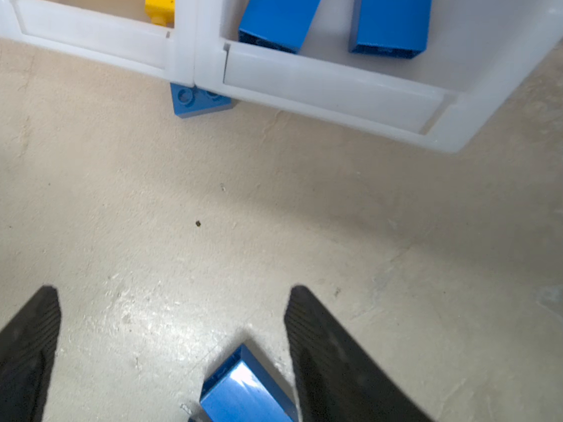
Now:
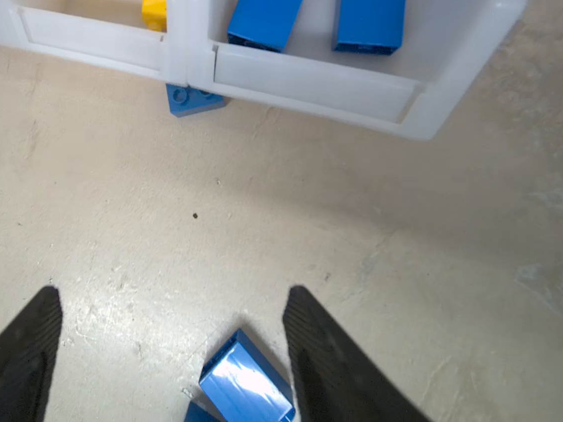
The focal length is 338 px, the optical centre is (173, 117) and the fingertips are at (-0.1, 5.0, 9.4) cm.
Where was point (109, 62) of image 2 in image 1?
[109, 58]
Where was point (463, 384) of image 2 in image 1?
[479, 409]
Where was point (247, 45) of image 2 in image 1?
[260, 44]
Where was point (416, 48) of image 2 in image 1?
[442, 53]
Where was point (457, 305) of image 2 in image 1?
[474, 326]
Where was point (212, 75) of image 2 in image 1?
[222, 75]
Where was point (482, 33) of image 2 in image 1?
[530, 41]
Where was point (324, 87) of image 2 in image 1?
[343, 93]
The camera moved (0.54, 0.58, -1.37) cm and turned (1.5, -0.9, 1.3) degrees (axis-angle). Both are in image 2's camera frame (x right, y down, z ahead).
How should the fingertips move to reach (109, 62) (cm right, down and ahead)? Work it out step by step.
In image 1: (109, 58)
Lens distortion: small
With the camera's turn undone = (109, 58) rotated by (-1.5, 0.9, -1.3) degrees = (114, 69)
Shift in y = 69 − 62 = 7 px, too small to triangulate
Estimated depth ≈ 20.0 cm
Right of the camera ≈ -3.8 cm
Down from the camera ≈ -3.1 cm
Offset = (right, down, depth) − fingertips = (-3.8, -3.1, 20.0) − (-0.1, 5.0, 9.4) = (-3.7, -8.1, 10.6) cm
If I closed now, would that point be between the fingertips? no
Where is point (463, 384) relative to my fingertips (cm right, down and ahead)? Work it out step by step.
In image 1: (479, 409)
Lens distortion: small
With the camera's turn undone = (479, 409) rotated by (-1.5, 0.9, -1.3) degrees = (503, 422)
Shift in x = 503 − 463 = 40 px
Pixels from centre = 503 − 173 = 330 px
Depth = (focal length × move right − pixels from centre × move ahead) / shift = (338 × 0.54 − 330 × (-1.37)) / 40 = (182.52 − (-452.1)) / 40 = 634.62 / 40 = 15.9 cm
Right of the camera ≈ 13.8 cm
Down from the camera ≈ 11.8 cm
Offset = (right, down, depth) − fingertips = (13.8, 11.8, 15.9) − (-0.1, 5.0, 9.4) = (13.9, 6.8, 6.5) cm
If I closed now, would that point be between the fingertips? no
